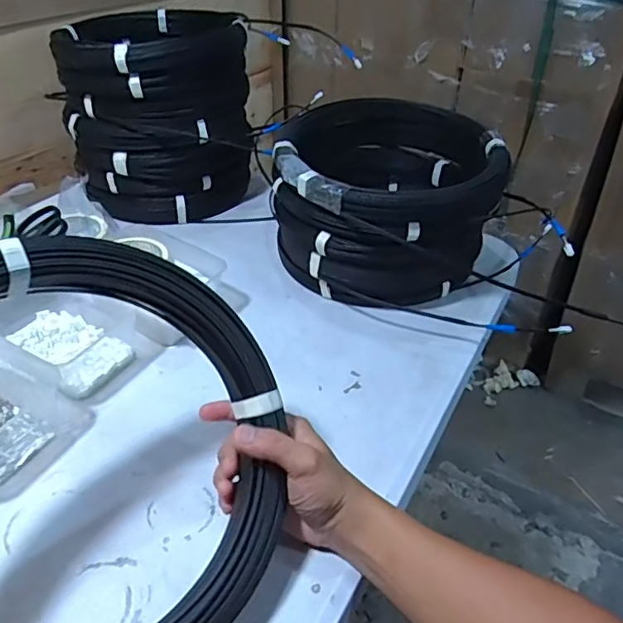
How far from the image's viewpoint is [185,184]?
0.854 metres

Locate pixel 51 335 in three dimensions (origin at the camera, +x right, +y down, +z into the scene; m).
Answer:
(-0.303, 0.028, 0.650)

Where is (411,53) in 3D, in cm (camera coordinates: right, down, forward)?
(23.7, -61.4, 132.5)

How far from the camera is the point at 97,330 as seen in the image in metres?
0.664

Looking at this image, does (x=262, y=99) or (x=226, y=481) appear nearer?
(x=226, y=481)

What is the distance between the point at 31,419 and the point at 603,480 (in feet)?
4.261

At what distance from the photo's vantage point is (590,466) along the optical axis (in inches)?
54.07

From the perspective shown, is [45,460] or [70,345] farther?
[70,345]

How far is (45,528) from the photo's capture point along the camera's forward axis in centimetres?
48.0

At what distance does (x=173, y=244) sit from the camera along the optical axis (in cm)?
71.2

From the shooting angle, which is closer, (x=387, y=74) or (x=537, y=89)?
(x=537, y=89)

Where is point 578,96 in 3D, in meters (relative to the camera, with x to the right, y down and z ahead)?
(0.574, -0.462, 1.197)

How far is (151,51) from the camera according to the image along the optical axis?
0.725 m

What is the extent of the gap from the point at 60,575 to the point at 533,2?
1.263m

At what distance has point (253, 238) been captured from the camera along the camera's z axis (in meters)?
0.860

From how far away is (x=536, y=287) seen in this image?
4.664ft

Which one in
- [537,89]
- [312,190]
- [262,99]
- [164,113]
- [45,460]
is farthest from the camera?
[262,99]

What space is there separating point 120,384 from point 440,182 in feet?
1.728

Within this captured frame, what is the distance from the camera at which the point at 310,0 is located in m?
1.387

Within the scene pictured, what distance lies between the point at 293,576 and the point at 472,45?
1180 millimetres

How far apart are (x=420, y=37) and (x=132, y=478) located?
1.182 m

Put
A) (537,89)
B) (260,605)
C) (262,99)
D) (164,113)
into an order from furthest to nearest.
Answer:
(262,99) → (537,89) → (164,113) → (260,605)

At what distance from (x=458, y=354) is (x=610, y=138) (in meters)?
0.815
